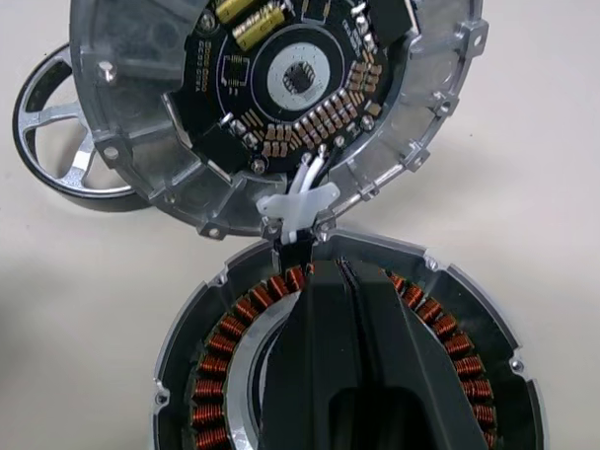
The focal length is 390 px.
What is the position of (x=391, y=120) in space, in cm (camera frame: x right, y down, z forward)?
(2.5, -2.9, 10.8)

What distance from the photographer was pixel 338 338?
2.55 inches

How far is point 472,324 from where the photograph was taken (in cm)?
11.1

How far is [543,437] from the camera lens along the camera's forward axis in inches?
3.49

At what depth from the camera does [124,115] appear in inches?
3.11

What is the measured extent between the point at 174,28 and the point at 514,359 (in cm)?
11.1

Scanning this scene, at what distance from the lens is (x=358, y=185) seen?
0.118 metres

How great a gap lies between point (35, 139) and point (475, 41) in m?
0.176

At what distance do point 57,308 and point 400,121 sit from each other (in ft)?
0.435

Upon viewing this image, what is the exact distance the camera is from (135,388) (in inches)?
4.85

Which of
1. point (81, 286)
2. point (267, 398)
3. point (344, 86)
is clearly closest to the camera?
point (267, 398)

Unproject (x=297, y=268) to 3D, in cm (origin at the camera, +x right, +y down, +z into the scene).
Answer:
(-0.1, 1.4, 12.2)

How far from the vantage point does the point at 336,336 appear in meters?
0.065

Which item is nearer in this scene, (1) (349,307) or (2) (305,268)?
(1) (349,307)

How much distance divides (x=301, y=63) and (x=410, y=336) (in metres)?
0.065

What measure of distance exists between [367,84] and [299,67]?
20 millimetres

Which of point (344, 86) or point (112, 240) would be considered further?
point (112, 240)

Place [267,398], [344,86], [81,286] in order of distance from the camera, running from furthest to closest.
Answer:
[81,286], [344,86], [267,398]

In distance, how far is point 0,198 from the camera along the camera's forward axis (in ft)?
0.541

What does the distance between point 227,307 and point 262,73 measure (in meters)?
0.066

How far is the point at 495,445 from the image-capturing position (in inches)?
3.72

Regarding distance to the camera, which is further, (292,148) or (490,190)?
(490,190)

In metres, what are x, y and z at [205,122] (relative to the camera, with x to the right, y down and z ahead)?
(-0.022, -0.024, 0.091)
